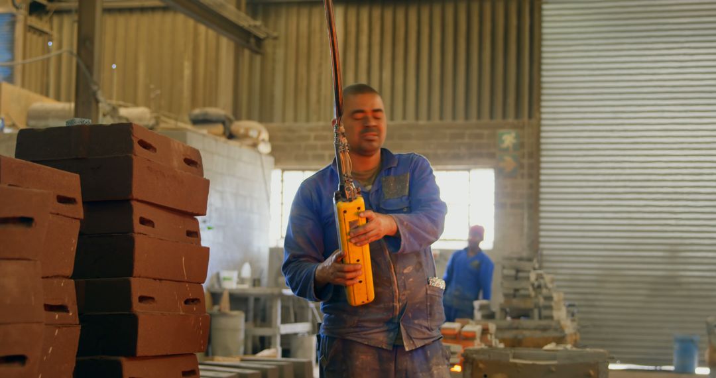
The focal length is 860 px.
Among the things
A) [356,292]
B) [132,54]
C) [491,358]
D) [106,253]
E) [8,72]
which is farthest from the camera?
[132,54]

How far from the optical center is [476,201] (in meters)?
14.7

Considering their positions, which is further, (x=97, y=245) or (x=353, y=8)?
(x=353, y=8)

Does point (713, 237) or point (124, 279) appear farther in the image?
point (713, 237)

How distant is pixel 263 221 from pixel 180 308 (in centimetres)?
1080

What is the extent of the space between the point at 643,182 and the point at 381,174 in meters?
11.9

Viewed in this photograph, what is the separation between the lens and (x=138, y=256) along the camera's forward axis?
385 centimetres

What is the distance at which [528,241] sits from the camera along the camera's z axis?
14.7m

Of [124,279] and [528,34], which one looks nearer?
[124,279]

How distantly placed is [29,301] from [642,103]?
13.3 m

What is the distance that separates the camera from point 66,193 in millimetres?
3404

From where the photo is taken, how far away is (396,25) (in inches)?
607

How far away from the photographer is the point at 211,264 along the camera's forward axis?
12.8 m

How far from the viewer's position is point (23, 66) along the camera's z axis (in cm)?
1549

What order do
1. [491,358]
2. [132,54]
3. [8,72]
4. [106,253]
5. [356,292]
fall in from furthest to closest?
[132,54], [8,72], [491,358], [106,253], [356,292]

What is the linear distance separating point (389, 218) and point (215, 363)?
317cm

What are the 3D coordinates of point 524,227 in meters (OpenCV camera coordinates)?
(2.83, 0.65, 14.69)

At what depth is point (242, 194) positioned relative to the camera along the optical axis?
550 inches

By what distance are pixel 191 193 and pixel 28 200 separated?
137cm

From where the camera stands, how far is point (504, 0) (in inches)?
591

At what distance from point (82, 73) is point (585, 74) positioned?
8583mm

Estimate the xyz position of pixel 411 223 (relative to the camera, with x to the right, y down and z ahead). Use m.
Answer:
(0.21, 0.14, 3.36)

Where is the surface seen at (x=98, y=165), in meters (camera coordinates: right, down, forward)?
(-1.16, -0.10, 3.85)
